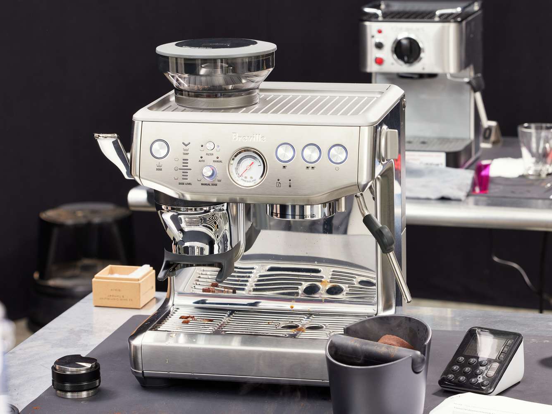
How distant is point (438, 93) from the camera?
4244 millimetres

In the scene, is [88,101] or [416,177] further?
[88,101]

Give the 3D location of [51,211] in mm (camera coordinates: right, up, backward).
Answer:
(-893, -16, -5581)

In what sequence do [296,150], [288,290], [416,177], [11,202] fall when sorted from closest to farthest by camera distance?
[296,150] → [288,290] → [416,177] → [11,202]

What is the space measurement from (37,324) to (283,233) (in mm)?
3358

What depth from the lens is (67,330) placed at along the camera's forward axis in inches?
96.8

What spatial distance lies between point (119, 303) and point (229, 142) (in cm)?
79

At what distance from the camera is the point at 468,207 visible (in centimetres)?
369

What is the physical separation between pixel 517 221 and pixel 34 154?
277 centimetres

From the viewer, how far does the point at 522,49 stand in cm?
576

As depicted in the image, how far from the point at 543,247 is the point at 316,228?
3.12 metres

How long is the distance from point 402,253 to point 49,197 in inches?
154

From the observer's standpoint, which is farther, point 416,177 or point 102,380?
point 416,177

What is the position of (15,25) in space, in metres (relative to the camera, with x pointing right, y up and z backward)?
(-1.03, 0.72, -5.56)

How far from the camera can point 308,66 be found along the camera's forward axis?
6188 millimetres

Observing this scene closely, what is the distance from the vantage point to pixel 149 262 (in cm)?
645

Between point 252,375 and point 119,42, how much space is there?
4080 mm

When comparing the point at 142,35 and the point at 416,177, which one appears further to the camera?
the point at 142,35

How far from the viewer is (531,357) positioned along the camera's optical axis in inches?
85.4

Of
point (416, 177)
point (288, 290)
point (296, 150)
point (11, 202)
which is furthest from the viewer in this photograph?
point (11, 202)

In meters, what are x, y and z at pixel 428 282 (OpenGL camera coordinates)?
(0.68, -0.34, -6.30)

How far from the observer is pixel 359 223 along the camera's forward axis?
2.17m

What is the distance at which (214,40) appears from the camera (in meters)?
2.15
